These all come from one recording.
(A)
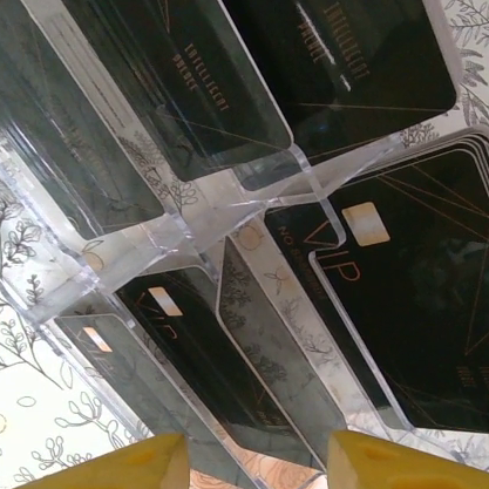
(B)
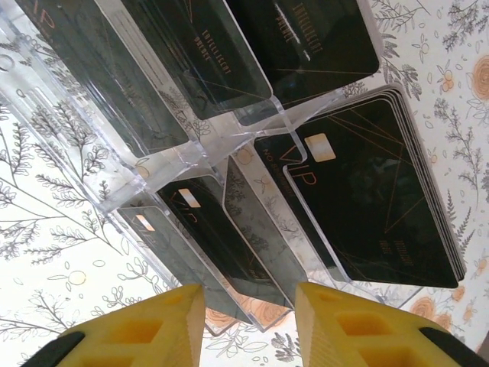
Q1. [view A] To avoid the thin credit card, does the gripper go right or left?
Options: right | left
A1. left

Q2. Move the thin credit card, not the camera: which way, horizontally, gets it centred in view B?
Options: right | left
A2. left

